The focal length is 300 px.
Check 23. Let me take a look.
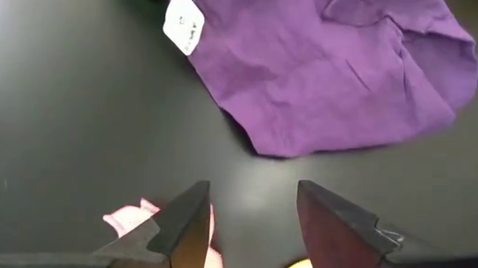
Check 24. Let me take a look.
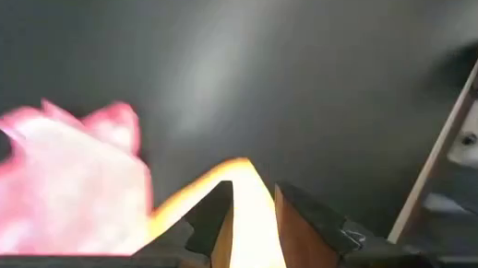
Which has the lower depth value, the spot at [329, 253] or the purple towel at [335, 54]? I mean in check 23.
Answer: The spot at [329, 253].
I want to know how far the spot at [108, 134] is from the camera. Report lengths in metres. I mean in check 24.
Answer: 0.215 m.
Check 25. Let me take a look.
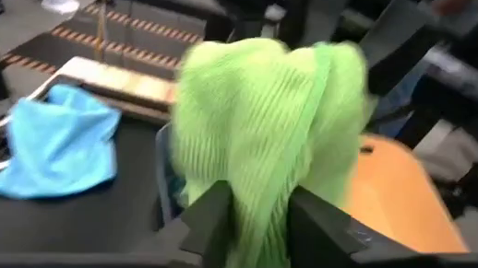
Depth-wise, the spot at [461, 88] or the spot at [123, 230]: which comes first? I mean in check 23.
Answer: The spot at [123, 230].
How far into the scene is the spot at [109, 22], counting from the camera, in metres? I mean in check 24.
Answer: 0.229 m.
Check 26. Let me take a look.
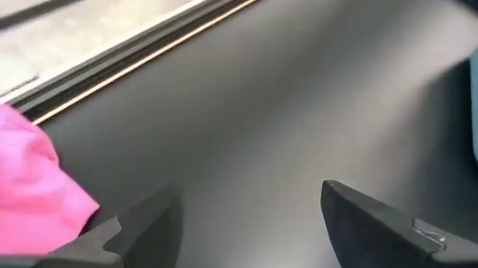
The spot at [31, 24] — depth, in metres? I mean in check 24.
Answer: 0.212 m.
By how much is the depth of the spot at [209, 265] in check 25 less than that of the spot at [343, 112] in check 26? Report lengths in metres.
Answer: 0.306 m.
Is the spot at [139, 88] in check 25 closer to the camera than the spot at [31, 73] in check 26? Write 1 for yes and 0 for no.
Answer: 1
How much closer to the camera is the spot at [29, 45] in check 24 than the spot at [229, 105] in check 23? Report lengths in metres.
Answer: 0.059 m.
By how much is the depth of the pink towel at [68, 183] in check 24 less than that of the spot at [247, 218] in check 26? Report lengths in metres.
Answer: 0.086 m.
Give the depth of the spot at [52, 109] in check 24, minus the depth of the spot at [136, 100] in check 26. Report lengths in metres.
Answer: -0.094 m.
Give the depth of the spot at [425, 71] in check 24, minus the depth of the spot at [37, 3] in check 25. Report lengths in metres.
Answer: -2.333 m.
